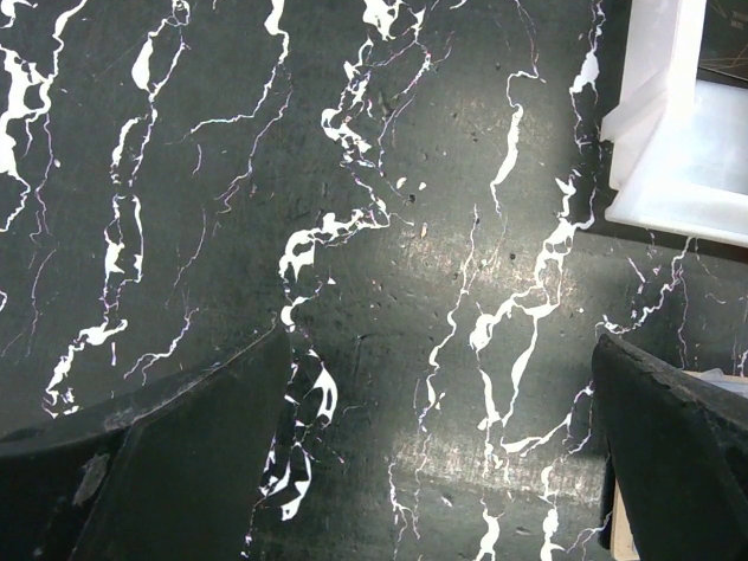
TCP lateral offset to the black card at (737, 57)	Right: 18.0 cm
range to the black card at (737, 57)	30.8 cm
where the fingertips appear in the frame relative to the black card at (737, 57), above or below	Below
